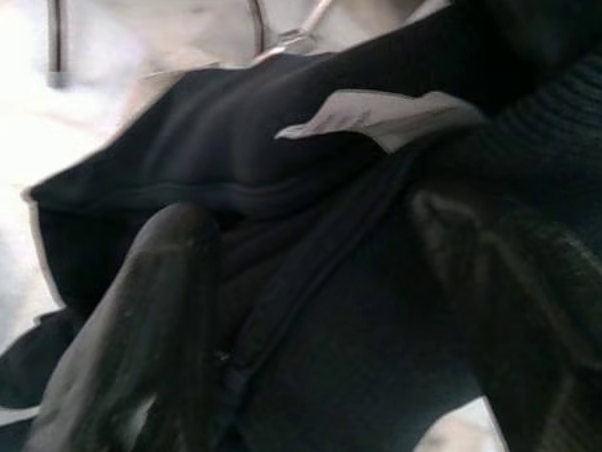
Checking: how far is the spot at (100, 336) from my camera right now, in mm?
62mm
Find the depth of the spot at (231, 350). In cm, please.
11.7cm
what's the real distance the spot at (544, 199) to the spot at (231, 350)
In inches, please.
2.7in
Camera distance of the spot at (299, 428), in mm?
124mm
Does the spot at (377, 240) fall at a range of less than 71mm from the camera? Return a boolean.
false
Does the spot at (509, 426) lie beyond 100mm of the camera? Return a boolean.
false
